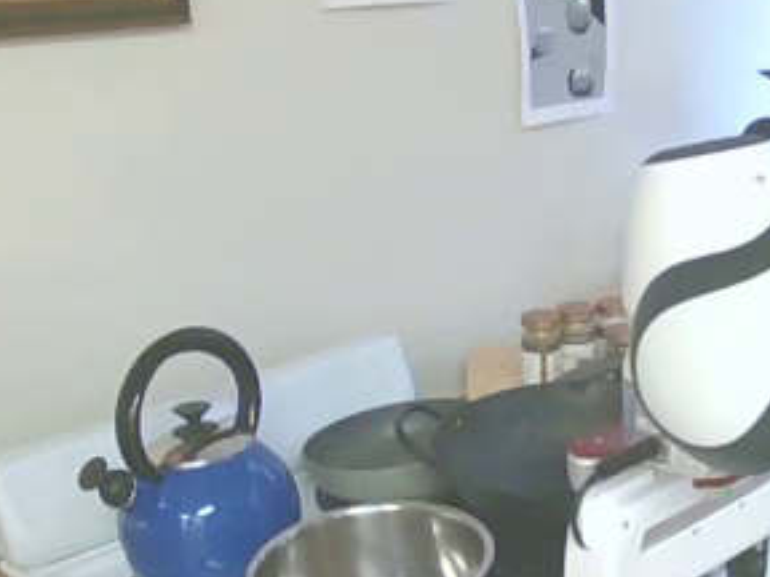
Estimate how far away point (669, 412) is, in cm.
46.8
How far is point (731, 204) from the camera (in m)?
0.532
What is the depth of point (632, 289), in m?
0.578
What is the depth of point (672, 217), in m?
0.544
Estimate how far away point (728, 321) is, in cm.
43.6
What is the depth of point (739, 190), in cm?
53.0
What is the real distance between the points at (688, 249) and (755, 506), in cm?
19.1
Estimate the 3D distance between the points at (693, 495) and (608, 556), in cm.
7.2
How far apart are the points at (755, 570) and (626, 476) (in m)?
0.155
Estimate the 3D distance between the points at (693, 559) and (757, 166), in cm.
23.1
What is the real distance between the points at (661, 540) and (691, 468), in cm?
4.6
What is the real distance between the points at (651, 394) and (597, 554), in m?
0.136
